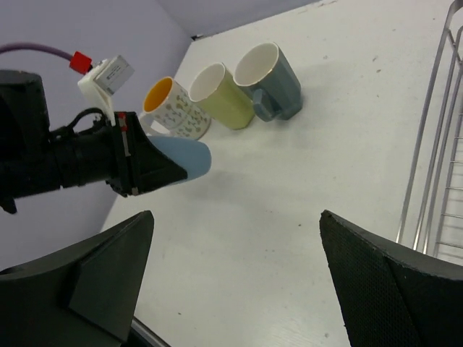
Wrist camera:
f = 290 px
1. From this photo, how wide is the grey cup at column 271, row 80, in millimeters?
Approximately 76 millimeters.
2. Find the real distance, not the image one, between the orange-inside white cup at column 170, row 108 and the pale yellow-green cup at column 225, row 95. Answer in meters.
Approximately 0.130 meters.
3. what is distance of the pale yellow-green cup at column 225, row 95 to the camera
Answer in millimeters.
Approximately 471 millimeters.
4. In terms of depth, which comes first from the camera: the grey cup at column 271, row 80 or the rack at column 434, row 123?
The rack.
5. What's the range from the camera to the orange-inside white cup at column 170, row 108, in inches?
Approximately 21.4 inches.
